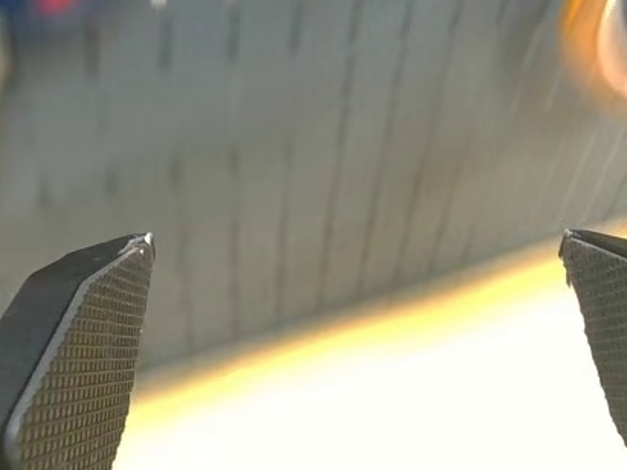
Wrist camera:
Identify whichever of the surface at (x=607, y=148) and the surface at (x=145, y=287) lies farther from the camera. Reply in plain English. From the camera's viewpoint, the farther of the surface at (x=607, y=148) and the surface at (x=145, y=287) is the surface at (x=607, y=148).
Please give distance of the surface at (x=226, y=354) from the surface at (x=607, y=148). Reply in plain English. The 3D distance between the surface at (x=226, y=354) and the surface at (x=607, y=148) comes to 257 millimeters.
The surface at (x=368, y=43) is how far from the camera? Reply in plain English. The z-distance from the camera to the surface at (x=368, y=43) is 240 millimeters.
what depth is the surface at (x=255, y=351) at
Reply in plain English. The distance between the lens and the surface at (x=255, y=351) is 311 millimeters.
Can you tell me which is farther away, the surface at (x=243, y=321) or the surface at (x=125, y=156)? Reply in plain English. Between the surface at (x=243, y=321) and the surface at (x=125, y=156), the greater distance from the camera belongs to the surface at (x=243, y=321).
What's the range from the camera to the surface at (x=226, y=354)? Reply in plain English. The surface at (x=226, y=354) is at a depth of 310 millimeters.
